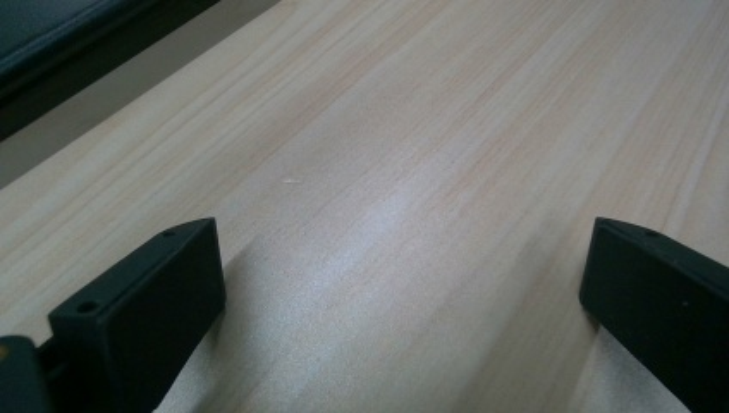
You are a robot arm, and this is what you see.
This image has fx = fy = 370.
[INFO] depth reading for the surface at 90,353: 5.3 cm
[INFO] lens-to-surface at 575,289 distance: 10.0 cm
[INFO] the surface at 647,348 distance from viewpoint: 7.2 cm
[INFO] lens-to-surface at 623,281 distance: 7.6 cm
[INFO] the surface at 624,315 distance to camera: 7.7 cm
